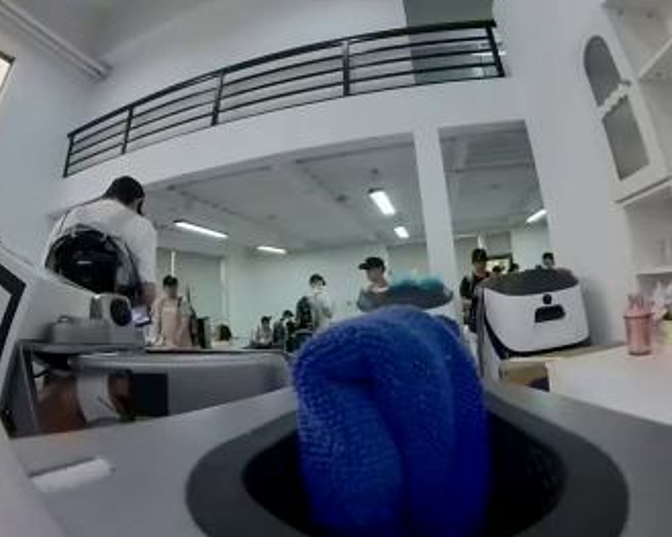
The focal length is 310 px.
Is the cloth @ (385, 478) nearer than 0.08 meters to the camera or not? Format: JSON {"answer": true}
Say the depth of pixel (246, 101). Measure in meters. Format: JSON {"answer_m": 3.05}
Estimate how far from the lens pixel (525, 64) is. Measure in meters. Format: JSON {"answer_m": 1.72}
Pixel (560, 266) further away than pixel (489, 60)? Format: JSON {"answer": false}
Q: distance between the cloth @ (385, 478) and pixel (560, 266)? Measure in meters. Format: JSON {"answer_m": 2.36}
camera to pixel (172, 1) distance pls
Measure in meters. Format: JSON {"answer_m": 3.35}
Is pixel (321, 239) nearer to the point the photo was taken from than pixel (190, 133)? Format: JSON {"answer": false}
